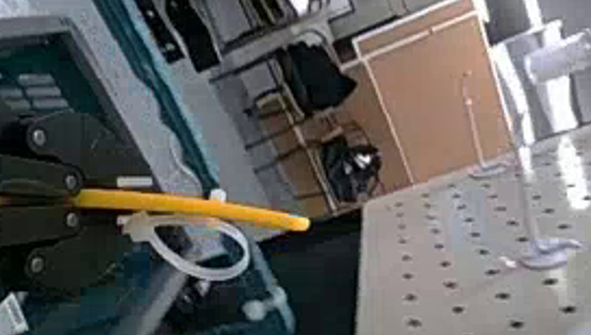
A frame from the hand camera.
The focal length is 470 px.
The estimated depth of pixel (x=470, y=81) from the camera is 348.8 centimeters.
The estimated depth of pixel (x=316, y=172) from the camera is 364.9 centimeters.
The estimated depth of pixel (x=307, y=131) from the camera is 366.0 centimeters.
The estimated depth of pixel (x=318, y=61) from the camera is 334.7 centimeters.
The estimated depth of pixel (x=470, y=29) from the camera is 345.7 centimeters.
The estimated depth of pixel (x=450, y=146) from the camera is 354.7 centimeters.
